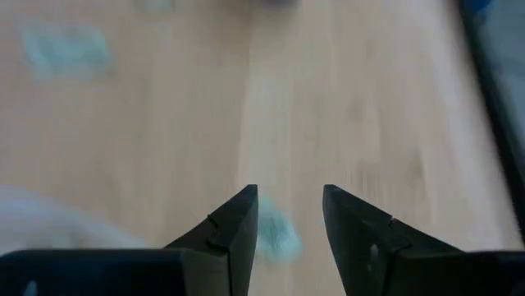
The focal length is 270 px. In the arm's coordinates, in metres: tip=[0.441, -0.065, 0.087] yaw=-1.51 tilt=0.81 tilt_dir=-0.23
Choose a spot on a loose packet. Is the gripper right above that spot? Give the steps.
Loose packet: at (277, 235)
Where the gripper would land: (244, 225)
Error right in the image ≈ 0.024 m
Error up in the image ≈ -0.006 m
Image right, in the arm's axes = (cos(yaw), sin(yaw)) = (cos(-1.51), sin(-1.51)) = (0.061, -0.998)
Image up, in the arm's axes = (-sin(yaw), cos(yaw)) = (0.998, 0.061)
Move = error right · image right + error up · image up = 0.024 · (0.061, -0.998) + (-0.006) · (0.998, 0.061) = (-0.005, -0.024) m
New position = tip + move = (0.441, -0.065) + (-0.005, -0.024) = (0.436, -0.089) m
Distance to move = √((-0.005)² + (-0.024)²) = 0.025 m
Lined up (within 0.02 m)? 0.025 ≥ 0.02, so no
